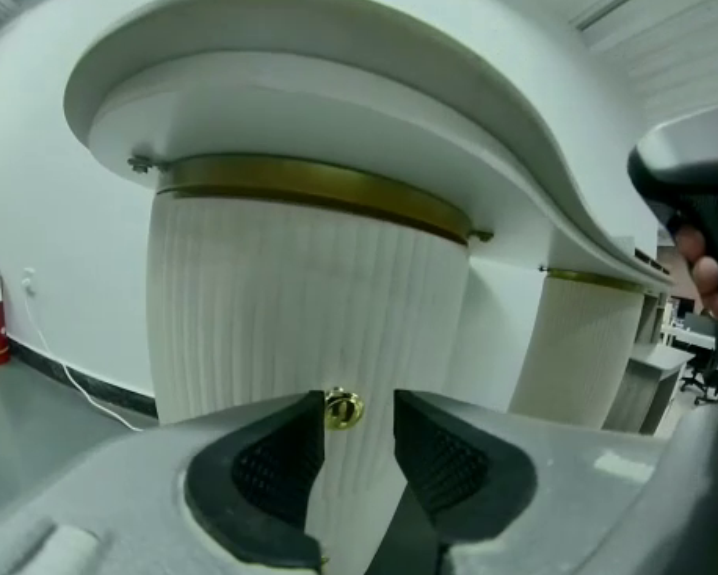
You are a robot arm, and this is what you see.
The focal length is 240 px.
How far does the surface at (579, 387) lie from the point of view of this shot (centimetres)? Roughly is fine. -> About 41 centimetres.
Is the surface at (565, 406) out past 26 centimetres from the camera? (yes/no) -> yes
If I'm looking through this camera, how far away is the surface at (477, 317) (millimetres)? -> It's 786 millimetres away.
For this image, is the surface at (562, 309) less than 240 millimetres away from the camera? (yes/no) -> no
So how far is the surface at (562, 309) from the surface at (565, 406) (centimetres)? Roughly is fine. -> About 25 centimetres apart.
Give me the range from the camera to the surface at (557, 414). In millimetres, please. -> The depth is 450 millimetres.
